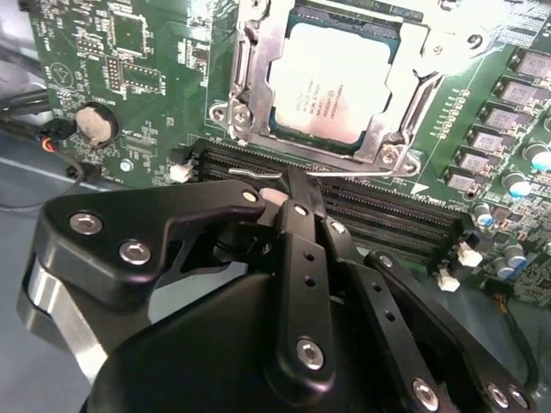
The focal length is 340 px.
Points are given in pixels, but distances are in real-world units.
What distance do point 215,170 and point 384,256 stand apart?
0.100 metres

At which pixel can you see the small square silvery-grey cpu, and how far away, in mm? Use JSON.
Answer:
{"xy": [334, 78], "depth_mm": 137}

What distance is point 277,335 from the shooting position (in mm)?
64

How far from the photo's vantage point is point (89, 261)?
64mm

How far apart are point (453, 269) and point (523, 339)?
0.047 meters

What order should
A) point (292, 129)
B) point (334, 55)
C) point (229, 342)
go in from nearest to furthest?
point (229, 342)
point (334, 55)
point (292, 129)

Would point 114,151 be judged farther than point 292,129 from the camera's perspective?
Yes

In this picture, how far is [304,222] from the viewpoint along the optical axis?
11.4 centimetres

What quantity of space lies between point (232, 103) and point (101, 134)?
79 millimetres

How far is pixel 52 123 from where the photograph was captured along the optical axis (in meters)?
0.185

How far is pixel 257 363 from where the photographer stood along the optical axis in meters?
0.064

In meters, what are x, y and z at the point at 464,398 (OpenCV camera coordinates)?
(0.045, 0.046, 0.080)

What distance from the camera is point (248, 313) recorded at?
7.5cm

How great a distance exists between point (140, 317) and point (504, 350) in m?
0.180

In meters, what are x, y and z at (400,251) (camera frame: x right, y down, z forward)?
(0.070, 0.026, 0.188)

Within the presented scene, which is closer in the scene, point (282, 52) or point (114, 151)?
point (282, 52)

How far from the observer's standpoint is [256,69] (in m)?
0.143

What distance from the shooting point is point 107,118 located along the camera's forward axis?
0.177m
